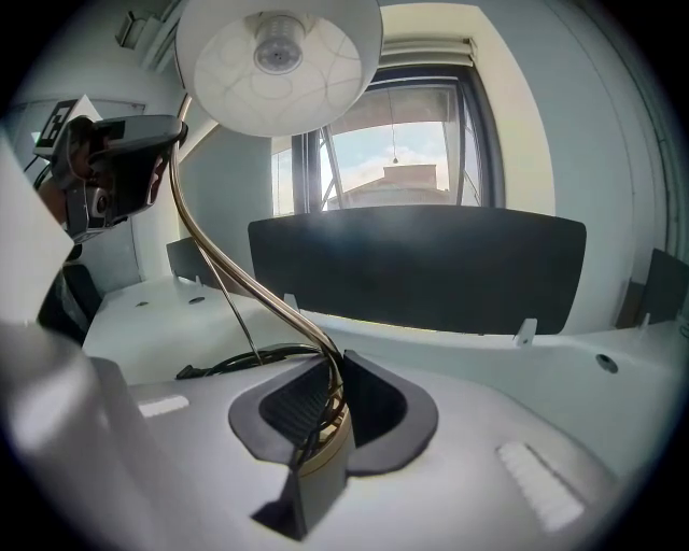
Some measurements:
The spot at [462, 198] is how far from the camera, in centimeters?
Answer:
60.7 cm
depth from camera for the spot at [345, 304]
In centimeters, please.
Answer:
34.3 cm
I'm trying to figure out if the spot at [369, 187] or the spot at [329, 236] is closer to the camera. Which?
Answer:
the spot at [329, 236]
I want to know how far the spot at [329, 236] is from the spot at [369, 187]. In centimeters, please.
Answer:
43.3 cm
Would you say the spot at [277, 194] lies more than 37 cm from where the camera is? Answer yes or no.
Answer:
yes
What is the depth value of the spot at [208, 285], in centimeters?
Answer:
61.8 cm
